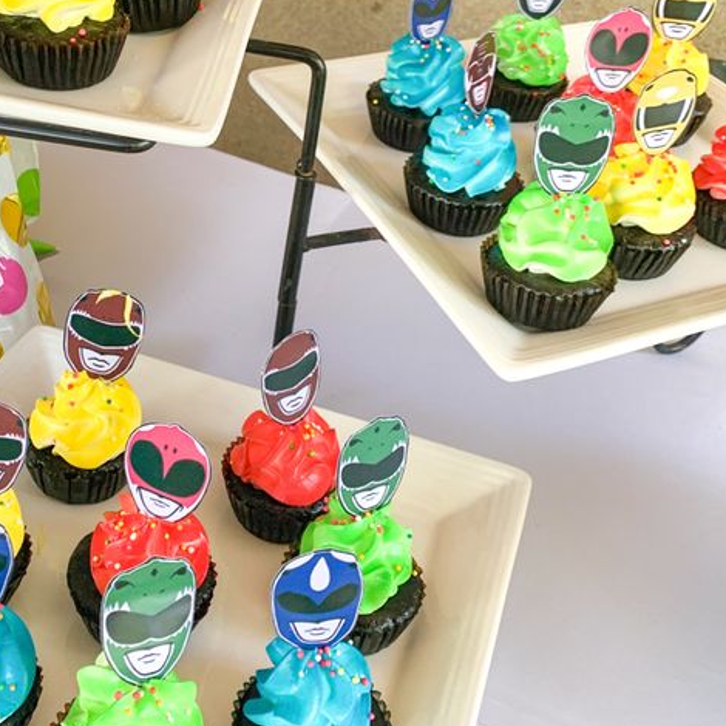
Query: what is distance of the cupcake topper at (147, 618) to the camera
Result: approx. 75.9 cm
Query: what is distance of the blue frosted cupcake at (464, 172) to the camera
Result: approx. 101.7 cm
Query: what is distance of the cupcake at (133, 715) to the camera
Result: approx. 78.2 cm
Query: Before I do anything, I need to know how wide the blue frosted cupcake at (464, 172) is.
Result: approx. 6.8 cm
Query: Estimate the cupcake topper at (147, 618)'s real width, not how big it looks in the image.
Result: approx. 3.5 cm
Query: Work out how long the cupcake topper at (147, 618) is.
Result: approx. 5.0 cm
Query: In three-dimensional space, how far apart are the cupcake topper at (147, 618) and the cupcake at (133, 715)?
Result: approx. 5.0 cm
